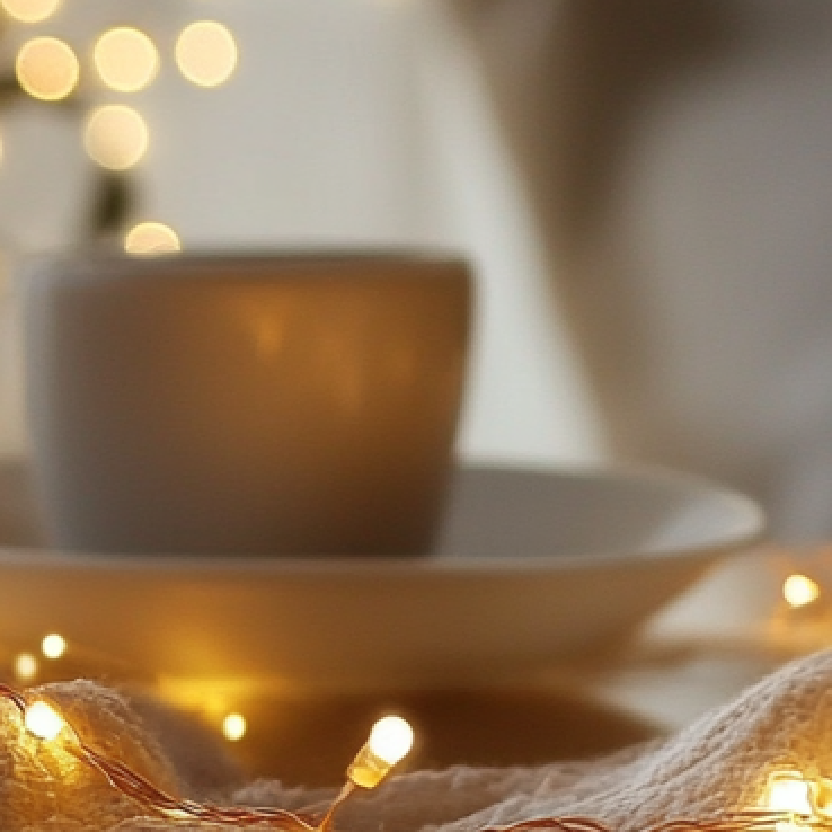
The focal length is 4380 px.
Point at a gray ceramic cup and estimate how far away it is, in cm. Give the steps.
Pixel: (246, 400)
Endpoints: (28, 404), (463, 395)
Apparent size = √((463 - 28)² + (404 - 395)²) = 435 px
Actual size ≈ 7.3 cm
Distance = focal length · actual size / apparent size = 4380 · 7.3 / 435 = 73.5 cm
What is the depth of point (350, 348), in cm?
74.4
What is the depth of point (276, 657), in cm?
70.1
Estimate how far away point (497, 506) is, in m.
0.827
